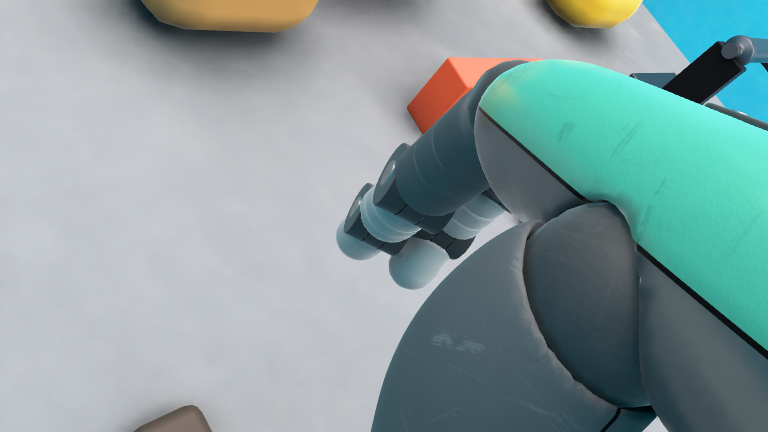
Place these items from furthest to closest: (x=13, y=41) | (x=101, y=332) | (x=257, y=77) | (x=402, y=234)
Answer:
(x=257, y=77) → (x=13, y=41) → (x=101, y=332) → (x=402, y=234)

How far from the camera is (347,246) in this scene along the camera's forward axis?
250 mm

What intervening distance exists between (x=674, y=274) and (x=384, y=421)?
54 millimetres

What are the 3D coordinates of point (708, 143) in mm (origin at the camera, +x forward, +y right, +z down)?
(92, 44, -10)

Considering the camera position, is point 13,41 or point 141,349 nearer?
point 141,349

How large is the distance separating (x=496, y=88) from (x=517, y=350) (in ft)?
0.228

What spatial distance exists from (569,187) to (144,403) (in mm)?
267

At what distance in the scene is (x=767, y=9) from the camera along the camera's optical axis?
90.47 inches

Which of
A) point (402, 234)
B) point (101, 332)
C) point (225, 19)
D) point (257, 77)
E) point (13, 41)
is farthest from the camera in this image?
point (257, 77)

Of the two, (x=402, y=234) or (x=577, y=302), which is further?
(x=402, y=234)

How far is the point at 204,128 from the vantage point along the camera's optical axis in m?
0.430

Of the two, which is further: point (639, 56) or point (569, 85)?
point (639, 56)

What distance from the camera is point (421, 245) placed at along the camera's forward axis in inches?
9.99

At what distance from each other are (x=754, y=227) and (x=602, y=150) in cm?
3.1

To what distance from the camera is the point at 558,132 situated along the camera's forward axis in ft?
0.384

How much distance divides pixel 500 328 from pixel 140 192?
12.61 inches

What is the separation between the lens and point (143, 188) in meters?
0.381

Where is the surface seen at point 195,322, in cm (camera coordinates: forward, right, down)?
(35.3, -9.7, 5.5)

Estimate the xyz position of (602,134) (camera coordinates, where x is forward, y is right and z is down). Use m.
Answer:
(0.108, 0.034, -0.013)

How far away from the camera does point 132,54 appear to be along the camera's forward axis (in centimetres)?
43.2

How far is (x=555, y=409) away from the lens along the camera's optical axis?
0.095 meters

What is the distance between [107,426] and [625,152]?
275mm

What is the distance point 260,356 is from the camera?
36.2cm
